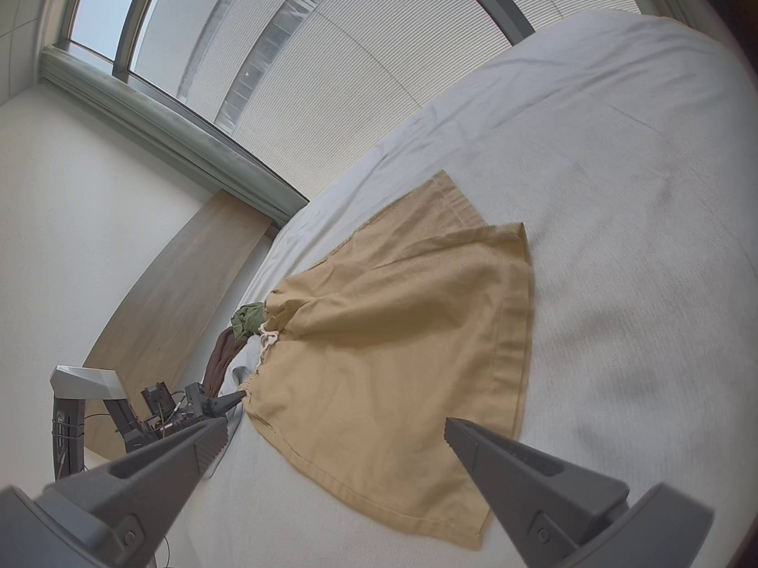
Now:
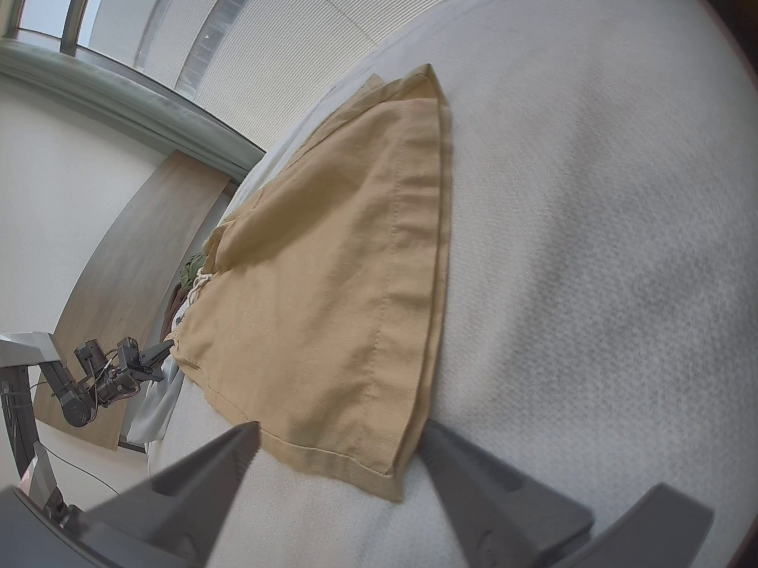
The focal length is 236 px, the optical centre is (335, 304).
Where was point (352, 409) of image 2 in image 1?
[454, 494]
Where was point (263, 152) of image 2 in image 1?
[306, 200]
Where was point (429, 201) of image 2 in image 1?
[516, 361]
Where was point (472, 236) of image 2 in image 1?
[542, 398]
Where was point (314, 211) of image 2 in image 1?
[411, 327]
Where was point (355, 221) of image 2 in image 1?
[464, 367]
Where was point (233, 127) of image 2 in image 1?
[278, 173]
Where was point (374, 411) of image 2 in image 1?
[470, 497]
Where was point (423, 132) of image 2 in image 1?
[517, 302]
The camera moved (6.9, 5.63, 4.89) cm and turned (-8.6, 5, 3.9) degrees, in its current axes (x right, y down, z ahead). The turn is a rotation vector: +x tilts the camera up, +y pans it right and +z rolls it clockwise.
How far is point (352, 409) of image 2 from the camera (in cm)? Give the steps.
In image 1: (454, 494)
Lens distortion: too large to triangulate
Estimated depth ~ 8.9 cm
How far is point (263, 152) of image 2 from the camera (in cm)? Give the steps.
In image 1: (306, 200)
Lens distortion: too large to triangulate
Estimated depth ~ 115.1 cm
